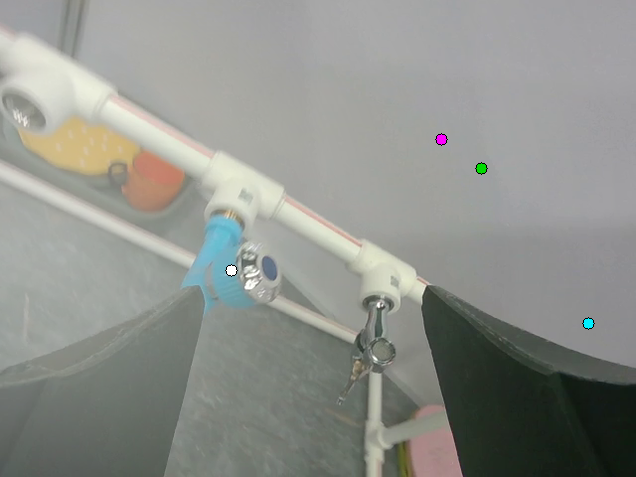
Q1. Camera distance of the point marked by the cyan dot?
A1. Approximately 632mm.

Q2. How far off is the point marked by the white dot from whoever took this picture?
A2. Approximately 219mm.

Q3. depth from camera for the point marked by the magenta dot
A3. Approximately 590mm.

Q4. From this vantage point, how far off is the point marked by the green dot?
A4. Approximately 585mm.

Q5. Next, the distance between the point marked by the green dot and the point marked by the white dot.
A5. Approximately 489mm.

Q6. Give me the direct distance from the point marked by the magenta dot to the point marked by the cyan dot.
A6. Approximately 390mm.

